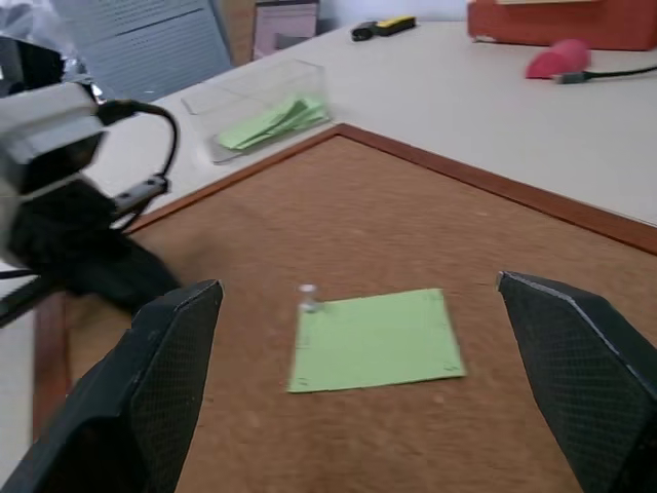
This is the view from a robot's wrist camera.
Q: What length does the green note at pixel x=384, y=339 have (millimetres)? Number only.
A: 71
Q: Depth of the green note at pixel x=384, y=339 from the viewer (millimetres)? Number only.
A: 183
